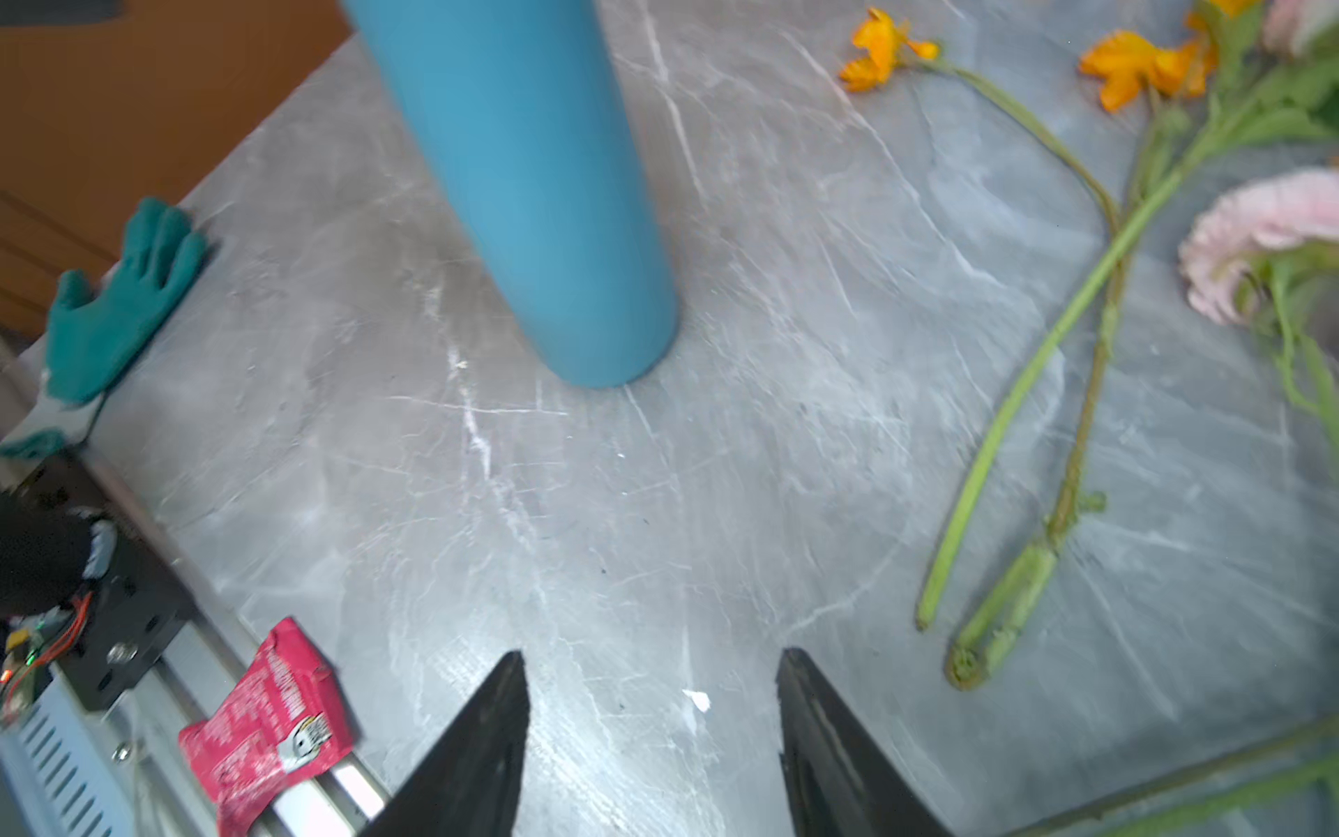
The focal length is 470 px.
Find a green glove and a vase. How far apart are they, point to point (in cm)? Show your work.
Green glove: pixel (123, 304), depth ≈ 39.9 cm
Vase: pixel (551, 182), depth ≈ 17.4 cm
Offset across the image ≈ 41.4 cm
Depth offset = 39.9 - 17.4 = 22.5 cm
Total distance = √(offset across the image² + depth offset²) = √(41.4² + 22.5²) = 47.1 cm
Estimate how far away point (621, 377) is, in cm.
28.8
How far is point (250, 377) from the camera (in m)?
0.365
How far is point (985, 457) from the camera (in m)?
0.245
